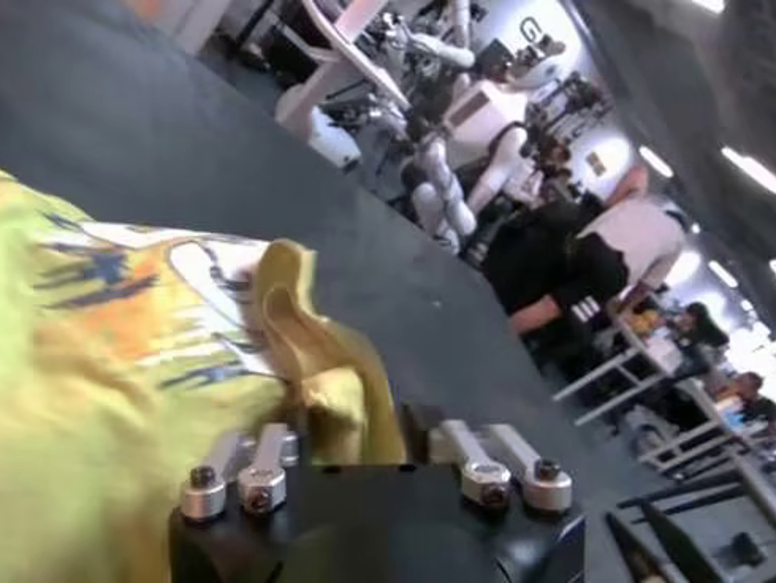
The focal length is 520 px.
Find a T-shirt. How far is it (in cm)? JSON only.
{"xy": [634, 225], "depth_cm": 265.6}
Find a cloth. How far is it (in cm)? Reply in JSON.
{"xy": [54, 355], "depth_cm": 20.5}
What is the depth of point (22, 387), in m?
0.190
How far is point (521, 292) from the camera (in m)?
3.094
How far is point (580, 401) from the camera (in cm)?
375.1
